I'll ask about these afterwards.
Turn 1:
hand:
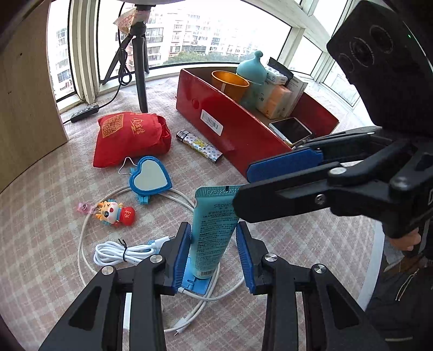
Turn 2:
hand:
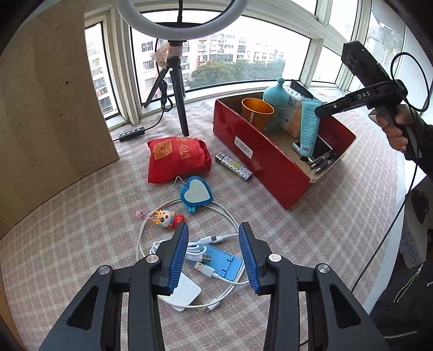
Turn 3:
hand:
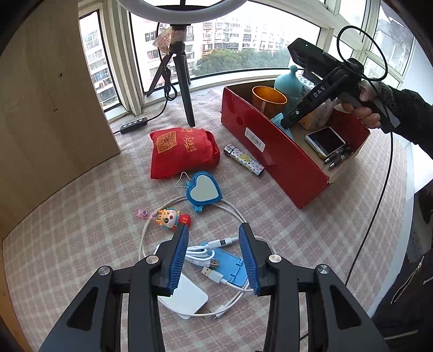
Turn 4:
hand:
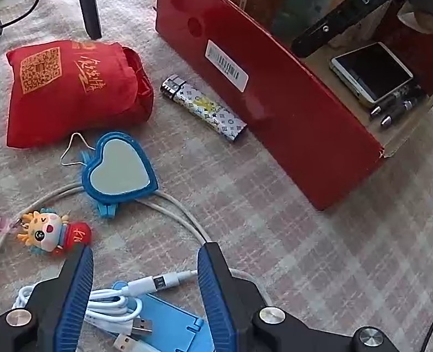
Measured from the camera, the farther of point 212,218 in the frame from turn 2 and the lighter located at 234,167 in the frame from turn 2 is the lighter located at 234,167 in the frame from turn 2.
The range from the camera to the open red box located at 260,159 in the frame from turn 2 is 283 mm.
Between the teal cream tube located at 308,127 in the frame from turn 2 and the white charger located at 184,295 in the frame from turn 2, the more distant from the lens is the teal cream tube.
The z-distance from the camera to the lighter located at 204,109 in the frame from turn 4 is 282 mm.
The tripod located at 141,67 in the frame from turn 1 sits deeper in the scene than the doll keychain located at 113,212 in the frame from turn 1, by 73 mm.
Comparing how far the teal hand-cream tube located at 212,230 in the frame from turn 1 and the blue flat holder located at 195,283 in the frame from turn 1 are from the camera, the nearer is the teal hand-cream tube.
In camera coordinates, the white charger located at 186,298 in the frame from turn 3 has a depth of 163 mm.
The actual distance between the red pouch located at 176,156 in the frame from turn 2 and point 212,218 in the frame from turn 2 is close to 120 mm.
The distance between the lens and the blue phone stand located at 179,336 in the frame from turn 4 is 199 mm.
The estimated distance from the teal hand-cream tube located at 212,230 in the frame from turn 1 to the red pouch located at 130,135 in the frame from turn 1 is 169 mm.
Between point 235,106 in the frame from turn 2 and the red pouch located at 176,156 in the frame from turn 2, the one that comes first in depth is the red pouch located at 176,156 in the frame from turn 2.
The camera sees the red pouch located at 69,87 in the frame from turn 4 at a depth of 225 mm.
